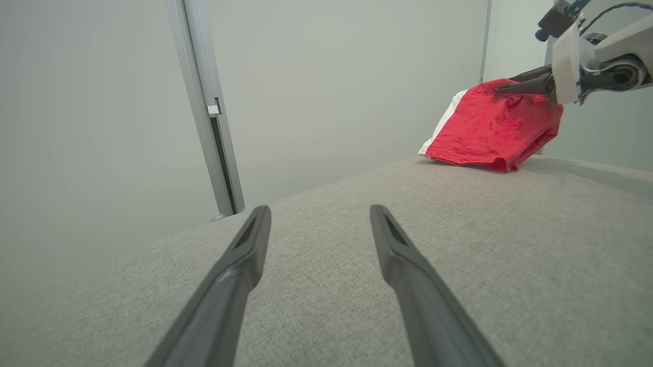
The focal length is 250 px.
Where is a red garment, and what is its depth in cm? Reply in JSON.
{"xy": [502, 125], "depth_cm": 40.0}
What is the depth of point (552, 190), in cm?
31.7
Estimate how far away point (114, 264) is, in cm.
24.2
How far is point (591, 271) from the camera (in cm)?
17.2
